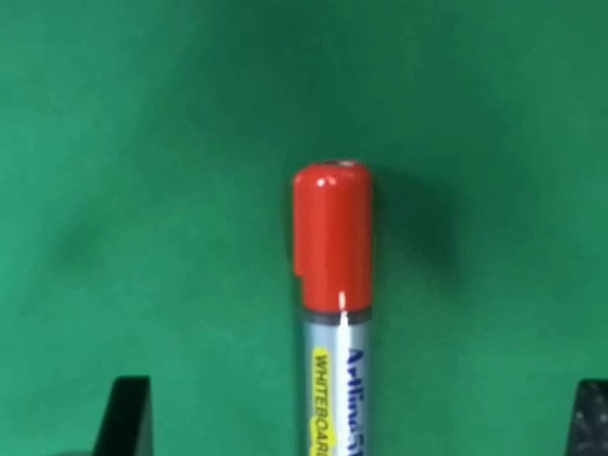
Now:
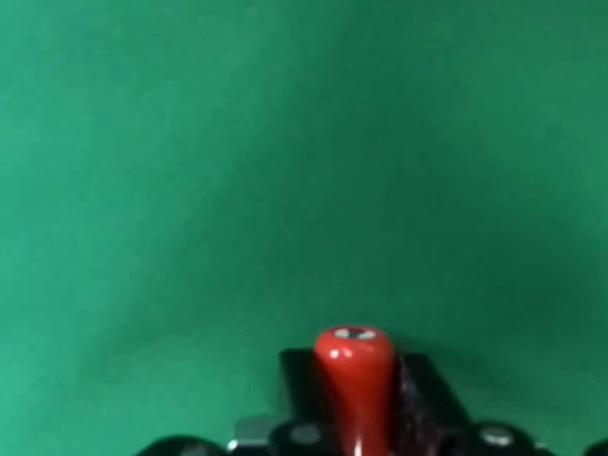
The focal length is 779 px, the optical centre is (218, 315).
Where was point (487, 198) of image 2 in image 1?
[398, 81]
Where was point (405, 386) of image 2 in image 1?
on the gripper
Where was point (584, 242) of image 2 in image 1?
[479, 116]
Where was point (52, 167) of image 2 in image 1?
[14, 72]
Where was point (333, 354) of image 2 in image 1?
moved
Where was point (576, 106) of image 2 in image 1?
out of view
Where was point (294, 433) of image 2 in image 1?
on the gripper
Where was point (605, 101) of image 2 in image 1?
out of view
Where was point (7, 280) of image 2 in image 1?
out of view
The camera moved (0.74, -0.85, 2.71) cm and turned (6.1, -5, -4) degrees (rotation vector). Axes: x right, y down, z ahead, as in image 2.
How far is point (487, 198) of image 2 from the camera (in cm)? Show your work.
In image 1: (398, 81)
Lens distortion: small
With the camera's turn undone = (398, 81) rotated by (-6.1, 5, 4) degrees = (479, 180)
Shift in y = 180 - 198 = -18 px
Pixels from centre = 180 - 315 = -135 px
Depth = (focal length · move down - pixels from centre · move ahead) / shift = (779 · (-0.85) - (-135) · 2.71) / (-18) = (-662.15 - (-365.85)) / (-18) = -296.3 / (-18) = 16.5 cm
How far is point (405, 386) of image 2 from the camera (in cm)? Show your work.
In image 1: it moves with the camera, so can't triangulate
Estimated depth ≈ 15.8 cm
